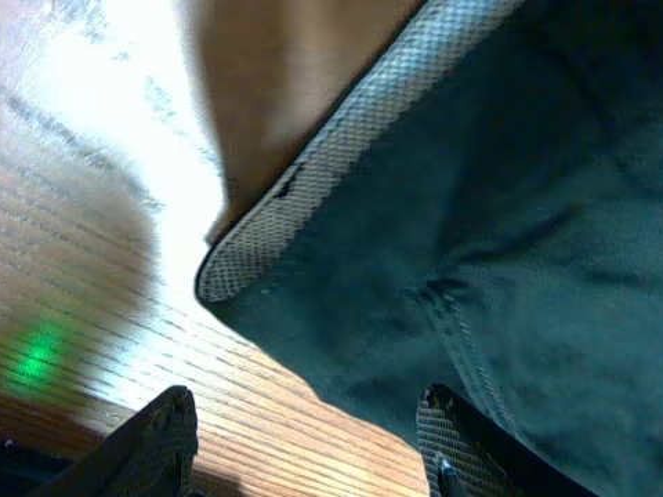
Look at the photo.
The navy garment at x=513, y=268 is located 3.0 inches from the end effector's fingertips.
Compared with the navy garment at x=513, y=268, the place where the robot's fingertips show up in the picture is lower.
